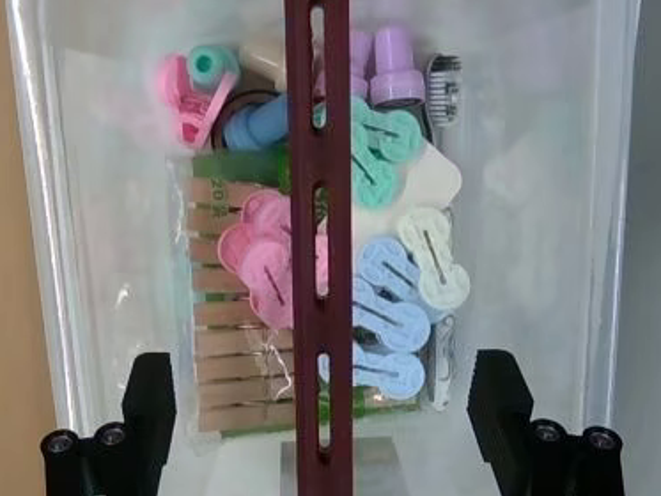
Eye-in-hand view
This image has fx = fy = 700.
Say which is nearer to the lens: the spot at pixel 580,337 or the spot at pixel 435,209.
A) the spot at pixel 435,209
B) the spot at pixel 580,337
B

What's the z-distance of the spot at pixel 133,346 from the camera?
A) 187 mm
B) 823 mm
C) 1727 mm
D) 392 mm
D

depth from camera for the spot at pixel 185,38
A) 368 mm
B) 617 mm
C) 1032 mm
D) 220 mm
A

